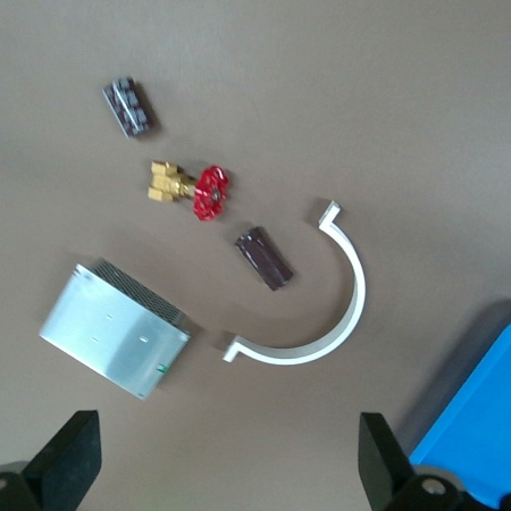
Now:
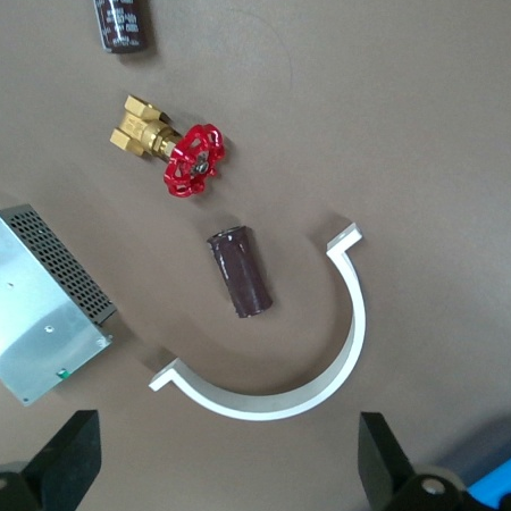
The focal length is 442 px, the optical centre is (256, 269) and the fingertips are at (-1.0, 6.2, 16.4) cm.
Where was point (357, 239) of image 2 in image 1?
[337, 211]
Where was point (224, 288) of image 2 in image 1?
[256, 274]
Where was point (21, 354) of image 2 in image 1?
[129, 363]
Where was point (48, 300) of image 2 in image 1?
[137, 319]
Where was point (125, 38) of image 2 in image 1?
[140, 126]
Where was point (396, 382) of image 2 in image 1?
[399, 305]
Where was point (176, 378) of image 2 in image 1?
[242, 348]
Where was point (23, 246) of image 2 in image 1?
[110, 287]
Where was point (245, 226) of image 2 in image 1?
[258, 226]
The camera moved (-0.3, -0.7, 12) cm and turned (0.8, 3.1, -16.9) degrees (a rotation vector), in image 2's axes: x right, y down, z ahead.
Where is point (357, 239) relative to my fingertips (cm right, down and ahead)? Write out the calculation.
Match in image 1: (337, 211)
Lens distortion: small
Without the rotation = (337, 211) rotated by (-0.8, -3.1, 16.9) degrees = (325, 240)
Parallax in x = 325 - 357 = -32 px
Pixels from centre = 325 - 256 = 69 px
Depth = (focal length * move right - pixels from centre * move ahead) / parallax = (442 * (-0.3) - 69 * 12) / (-32) = (-132.6 - 828) / (-32) = -960.6 / (-32) = 30.0 cm
Right of the camera = (x - centre x) * depth / focal length = (357 - 256) * 30.0 / 442 = 6.9 cm
Down from the camera = (y - centre y) * depth / focal length = (239 - 269) * 30.0 / 442 = -2.0 cm
Offset = (right, down, depth) - fingertips = (6.9, -2.0, 30.0) - (-1.0, 6.2, 16.4) = (7.9, -8.2, 13.6) cm
Is that point where the fingertips would close? no
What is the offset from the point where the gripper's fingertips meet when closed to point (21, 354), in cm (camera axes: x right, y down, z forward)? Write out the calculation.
Match in image 1: (129, 363)
Lens distortion: small
Without the rotation = (129, 363) rotated by (-0.8, -3.1, 16.9) degrees = (79, 326)
Parallax in x = 79 - 21 = 58 px
Pixels from centre = 79 - 256 = -177 px
Depth = (focal length * move right - pixels from centre * move ahead) / parallax = (442 * (-0.3) - (-177) * 12) / 58 = (-132.6 - (-2124)) / 58 = 1991.4 / 58 = 34.3 cm
Right of the camera ≈ -18.5 cm
Down from the camera ≈ 6.7 cm
Offset = (right, down, depth) - fingertips = (-18.5, 6.7, 34.3) - (-1.0, 6.2, 16.4) = (-17.5, 0.5, 17.9) cm
Is that point where the fingertips would close? no
